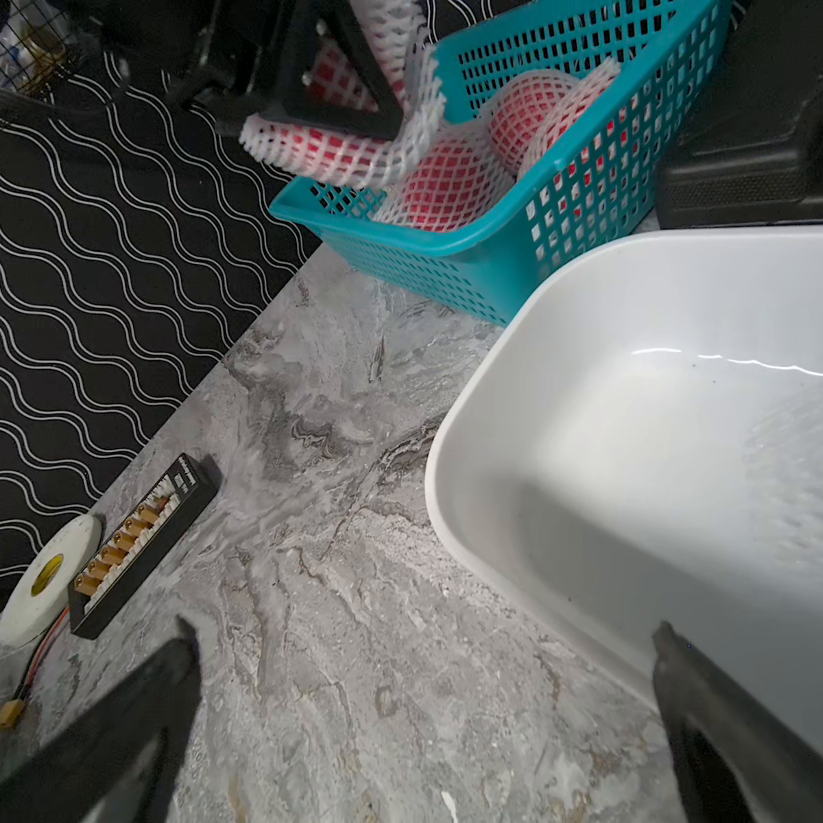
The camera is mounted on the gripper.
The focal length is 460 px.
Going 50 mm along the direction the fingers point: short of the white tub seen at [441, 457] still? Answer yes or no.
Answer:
yes
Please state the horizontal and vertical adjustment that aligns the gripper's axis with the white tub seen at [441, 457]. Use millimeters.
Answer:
right by 3, down by 21
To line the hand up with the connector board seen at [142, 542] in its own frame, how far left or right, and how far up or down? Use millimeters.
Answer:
left by 242, down by 180
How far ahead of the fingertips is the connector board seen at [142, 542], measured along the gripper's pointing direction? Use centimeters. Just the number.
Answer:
23.0
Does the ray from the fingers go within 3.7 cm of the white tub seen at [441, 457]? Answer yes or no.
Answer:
yes
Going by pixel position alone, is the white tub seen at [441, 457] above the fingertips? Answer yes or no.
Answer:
yes
